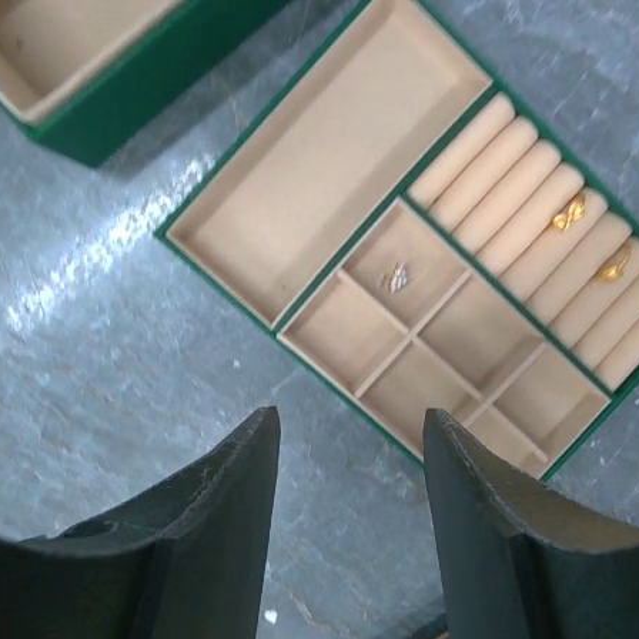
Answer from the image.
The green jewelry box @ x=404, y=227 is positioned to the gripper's right.
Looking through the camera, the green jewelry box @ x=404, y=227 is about 10.5 inches away.
